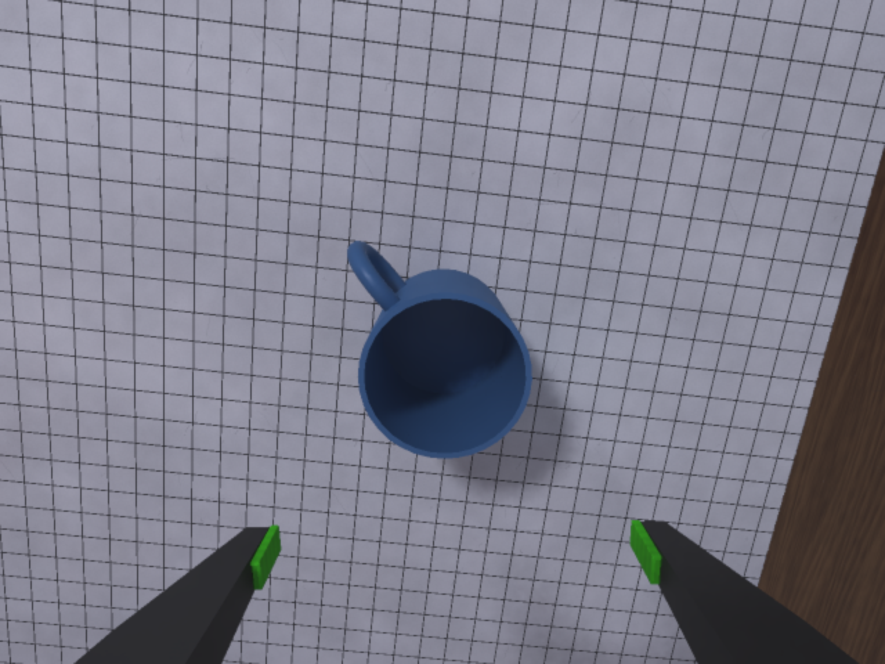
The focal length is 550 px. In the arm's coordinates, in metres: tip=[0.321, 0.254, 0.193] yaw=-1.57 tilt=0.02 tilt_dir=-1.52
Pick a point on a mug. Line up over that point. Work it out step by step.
Mug: pixel (439, 360)
Going straight down, the gripper lands at: (444, 331)
Error right in the image ≈ -0.003 m
Error up in the image ≈ -0.019 m
Image right, in the arm's axes = (cos(yaw), sin(yaw)) = (cos(-1.57), sin(-1.57)) = (0.001, -1.000)
Image up, in the arm's axes = (-sin(yaw), cos(yaw)) = (1.000, 0.001)
Move = error right · image right + error up · image up = -0.003 · (0.001, -1.000) + (-0.019) · (1.000, 0.001) = (-0.019, 0.003) m
Target = tip + move = (0.321, 0.254) + (-0.019, 0.003) = (0.302, 0.257) m
Length of the move = √((-0.019)² + 0.003²) = 0.019 m
Already lined up (within 0.02 m)? 0.019 < 0.02, so yes
